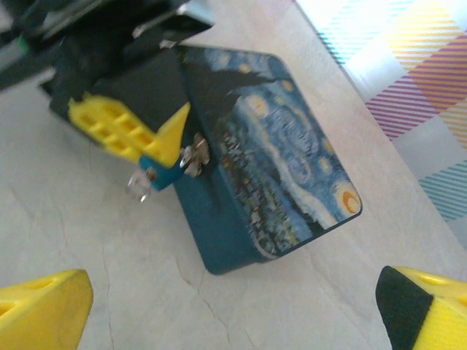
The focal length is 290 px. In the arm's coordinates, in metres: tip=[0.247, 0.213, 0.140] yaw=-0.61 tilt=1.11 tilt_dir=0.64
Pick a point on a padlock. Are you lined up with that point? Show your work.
Padlock: pixel (159, 177)
Going straight down, the gripper lands at: (127, 319)
Offset right in the image ≈ -0.009 m, ignoring height (the point only appears right of the landing spot because of the viewpoint)
Offset up in the image ≈ 0.076 m
Image right, in the arm's axes = (cos(yaw), sin(yaw)) = (cos(-0.61), sin(-0.61)) = (0.820, -0.573)
Image up, in the arm's axes = (-sin(yaw), cos(yaw)) = (0.573, 0.820)
Move = offset right · image right + offset up · image up = -0.009 · (0.820, -0.573) + 0.076 · (0.573, 0.820) = (0.036, 0.067) m
New position = tip + move = (0.247, 0.213) + (0.036, 0.067) = (0.283, 0.280) m
Distance to move = √(0.036² + 0.067²) = 0.076 m
Lined up (within 0.02 m)? 0.076 ≥ 0.02, so no
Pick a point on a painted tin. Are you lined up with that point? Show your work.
Painted tin: pixel (281, 156)
Going straight down, the gripper lands at: (127, 319)
Offset right in the image ≈ 0.076 m
Offset up in the image ≈ 0.110 m
Image right, in the arm's axes = (cos(yaw), sin(yaw)) = (cos(-0.61), sin(-0.61)) = (0.820, -0.573)
Image up, in the arm's axes = (-sin(yaw), cos(yaw)) = (0.573, 0.820)
Move = offset right · image right + offset up · image up = 0.076 · (0.820, -0.573) + 0.110 · (0.573, 0.820) = (0.125, 0.047) m
New position = tip + move = (0.247, 0.213) + (0.125, 0.047) = (0.372, 0.260) m
Distance to move = √(0.125² + 0.047²) = 0.134 m
Lined up (within 0.02 m)? 0.134 ≥ 0.02, so no
